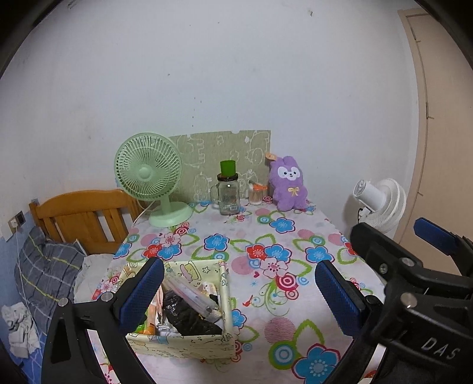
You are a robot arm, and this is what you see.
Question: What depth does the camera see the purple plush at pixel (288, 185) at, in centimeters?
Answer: 64.7 centimeters

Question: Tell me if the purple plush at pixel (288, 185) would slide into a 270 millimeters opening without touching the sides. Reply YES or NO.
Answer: YES

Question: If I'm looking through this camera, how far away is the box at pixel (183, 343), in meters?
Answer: 0.176 meters

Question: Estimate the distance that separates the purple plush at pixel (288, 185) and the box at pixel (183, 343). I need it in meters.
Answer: 0.592 meters

